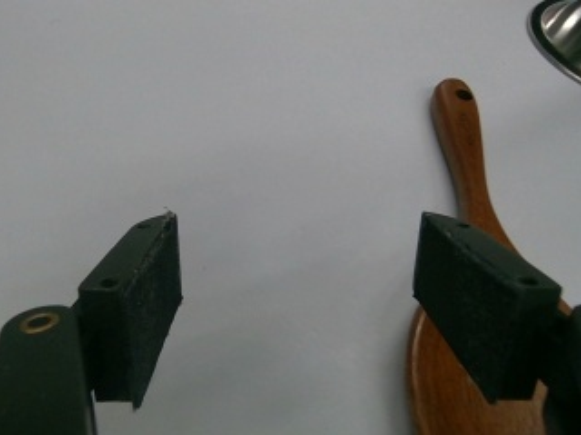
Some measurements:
Question: distance from camera to the spoon near (469, 164)? Use a full sentence.
Answer: Relative to the camera, the spoon near (469, 164) sits at a depth of 7.7 inches.

Question: Distance to the surface at (576, 124) exceeds distance to the surface at (521, 376) by how much? Use a full sentence.
Answer: In this image, the surface at (576, 124) is behind the surface at (521, 376) by roughly 6.6 inches.

Question: From the camera's point of view, is the surface at (113, 55) more than 11 inches away?
Answer: nope

Question: Could you estimate how far the surface at (178, 207) is from the camera? Use a full sentence.
Answer: In camera coordinates, the surface at (178, 207) has a depth of 6.7 inches.

Question: How much is the distance from the spoon near (469, 164) to the surface at (178, 207)? Use a full sentence.
Answer: The real-world distance between the spoon near (469, 164) and the surface at (178, 207) is approximately 5.5 inches.

Question: Which of the surface at (460, 397) and the surface at (571, 64) is at the front, depth-wise? Use a full sentence.
Answer: Between the surface at (460, 397) and the surface at (571, 64), the one that comes first in depth is the surface at (460, 397).

Question: Please determine how far apart the surface at (521, 376) and the surface at (113, 55) are. Use a full sentence.
Answer: In the real scene, the surface at (521, 376) and the surface at (113, 55) are separated by 9.5 inches, point to point.

Question: Next, the distance between the surface at (460, 397) and the surface at (474, 46). Use a full sentence.
Answer: A straight line from the surface at (460, 397) to the surface at (474, 46) would be 9.3 inches long.

